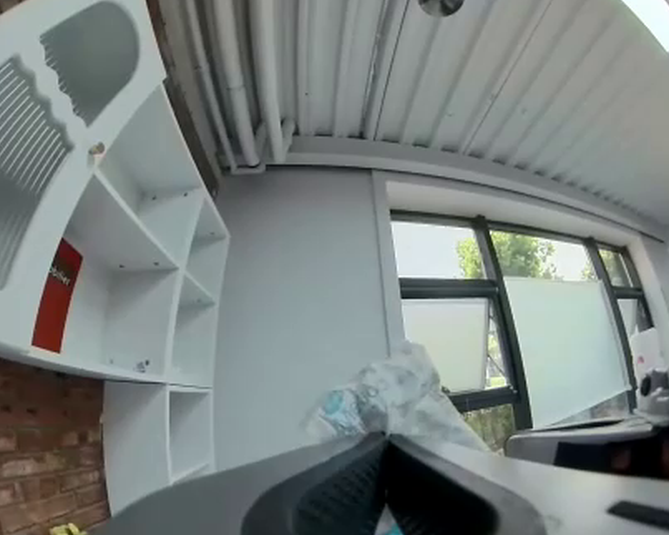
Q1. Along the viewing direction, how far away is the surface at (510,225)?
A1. Maybe 216.8 cm.

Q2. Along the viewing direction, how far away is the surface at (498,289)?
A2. Maybe 178.4 cm.

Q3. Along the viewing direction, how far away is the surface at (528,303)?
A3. Maybe 180.1 cm.

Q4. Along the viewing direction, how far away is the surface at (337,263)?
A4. Maybe 149.3 cm.

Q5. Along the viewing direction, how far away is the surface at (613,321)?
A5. Maybe 167.9 cm.

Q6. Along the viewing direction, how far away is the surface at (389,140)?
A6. Maybe 193.1 cm.

